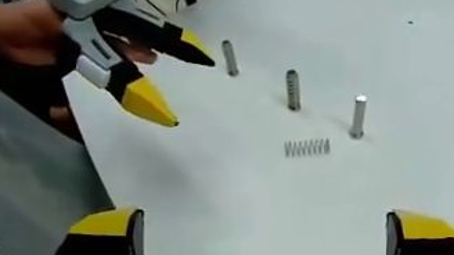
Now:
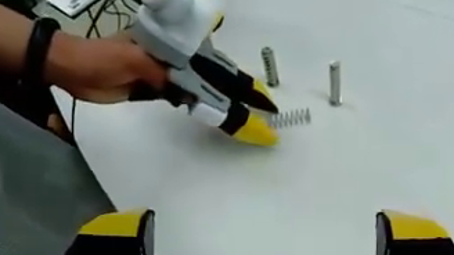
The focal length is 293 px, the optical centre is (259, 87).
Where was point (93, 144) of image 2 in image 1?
[101, 146]
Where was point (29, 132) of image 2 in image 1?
[36, 128]
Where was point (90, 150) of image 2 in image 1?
[98, 151]
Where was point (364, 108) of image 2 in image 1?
[384, 141]
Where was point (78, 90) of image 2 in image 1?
moved
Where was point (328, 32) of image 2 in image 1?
[353, 54]
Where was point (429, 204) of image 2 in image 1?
hidden
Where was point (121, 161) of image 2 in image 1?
[129, 168]
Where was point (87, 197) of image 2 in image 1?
[91, 200]
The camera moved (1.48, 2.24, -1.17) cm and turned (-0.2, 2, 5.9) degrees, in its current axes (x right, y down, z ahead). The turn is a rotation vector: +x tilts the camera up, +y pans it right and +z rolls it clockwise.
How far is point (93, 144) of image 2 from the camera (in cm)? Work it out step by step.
Match in image 1: (101, 146)
Lens distortion: too large to triangulate
Depth by eye: about 37.4 cm
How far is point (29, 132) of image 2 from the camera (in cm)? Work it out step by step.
Match in image 1: (36, 128)
Lens distortion: too large to triangulate
Depth by eye: about 31.7 cm
